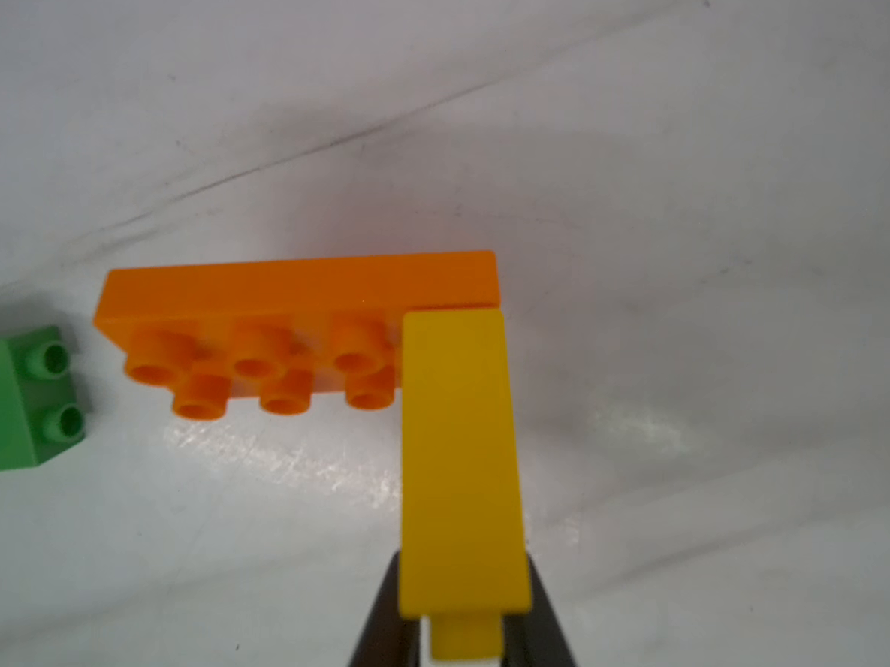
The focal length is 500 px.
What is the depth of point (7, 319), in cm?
13.7
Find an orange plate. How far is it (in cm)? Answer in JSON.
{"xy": [277, 330], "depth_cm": 8.8}
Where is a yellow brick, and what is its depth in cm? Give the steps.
Position in the image: (463, 531)
Opposite edges: (403, 484), (518, 484)
Span in the image = 518 - 403 = 115 px
Real span ≈ 1.6 cm
Distance from the camera = focal length × real span / span in the image = 500 × 1.6 / 115 = 7.0 cm
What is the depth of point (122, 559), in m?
0.14
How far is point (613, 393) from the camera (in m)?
0.13
